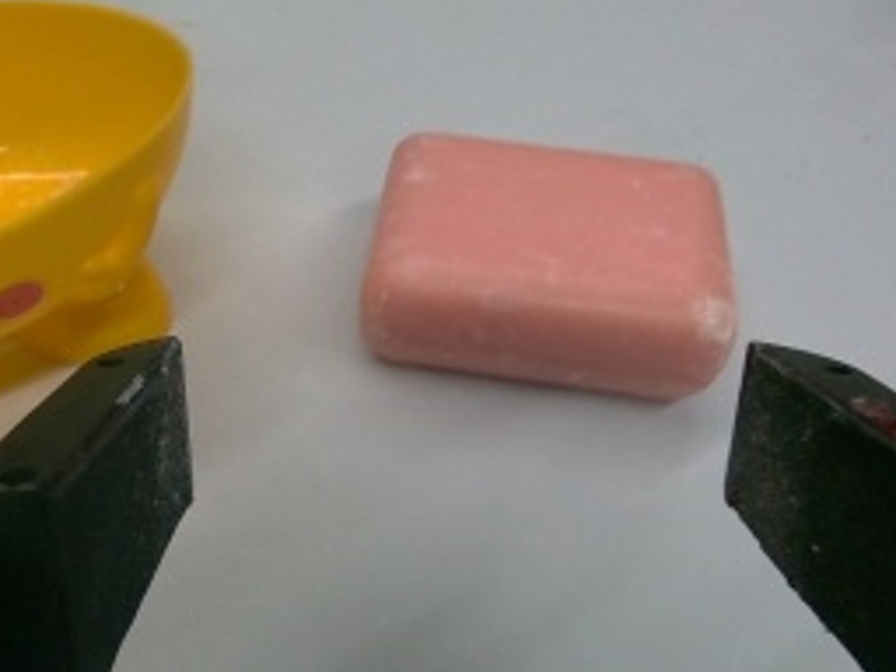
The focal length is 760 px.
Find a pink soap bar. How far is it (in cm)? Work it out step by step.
Pixel: (547, 278)
Opposite edges: (376, 239), (733, 290)
Span in pixels = sqrt((733 - 376)^2 + (290 - 239)^2) = 361 px
Physical span ≈ 7.3 cm
Distance = focal length * physical span / span in pixels = 760 * 7.3 / 361 = 15.4 cm
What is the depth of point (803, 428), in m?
0.083
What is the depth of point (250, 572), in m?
0.147
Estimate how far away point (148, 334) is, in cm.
17.1
